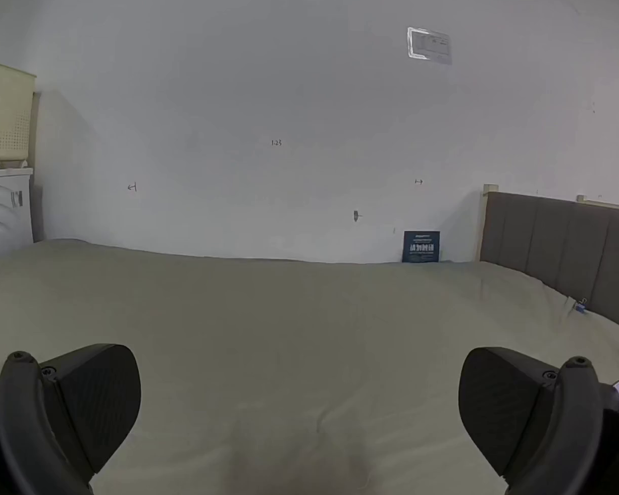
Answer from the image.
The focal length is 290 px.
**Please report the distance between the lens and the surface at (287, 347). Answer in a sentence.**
From the viewpoint of this photo, the surface at (287, 347) is 536 mm away.

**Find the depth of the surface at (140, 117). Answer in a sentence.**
Along the camera's viewing axis, the surface at (140, 117) is 1009 mm out.

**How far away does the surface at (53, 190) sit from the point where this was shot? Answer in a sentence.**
The surface at (53, 190) has a depth from the camera of 1058 mm.

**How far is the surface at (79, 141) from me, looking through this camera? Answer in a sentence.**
The camera is separated from the surface at (79, 141) by 1011 mm.

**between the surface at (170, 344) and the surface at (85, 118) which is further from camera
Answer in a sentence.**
Checking the surface at (170, 344) against the surface at (85, 118), the farther from the camera turns out to be the surface at (85, 118).

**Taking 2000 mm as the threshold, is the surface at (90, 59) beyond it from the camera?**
no

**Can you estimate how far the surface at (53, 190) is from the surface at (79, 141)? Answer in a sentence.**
The distance of the surface at (79, 141) from the surface at (53, 190) is about 307 mm.

